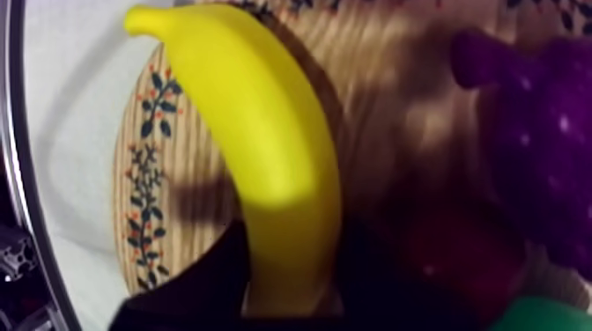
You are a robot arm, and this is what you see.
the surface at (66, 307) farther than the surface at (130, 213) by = 7.2 centimetres
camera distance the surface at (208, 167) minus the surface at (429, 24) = 3.3 centimetres
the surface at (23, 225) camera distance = 20.8 centimetres
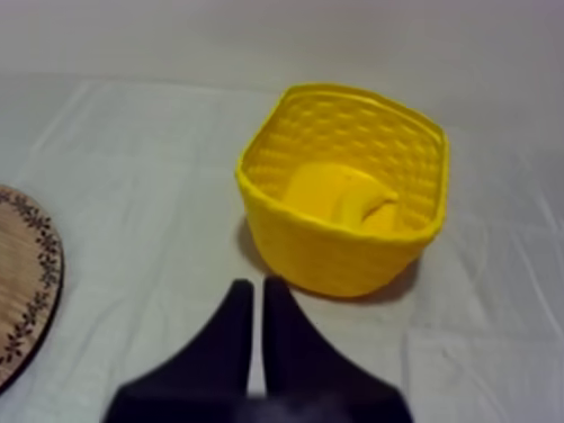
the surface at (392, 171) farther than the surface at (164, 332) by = 13.8 centimetres
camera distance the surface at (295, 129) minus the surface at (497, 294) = 7.2 centimetres
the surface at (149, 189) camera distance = 47.0 centimetres
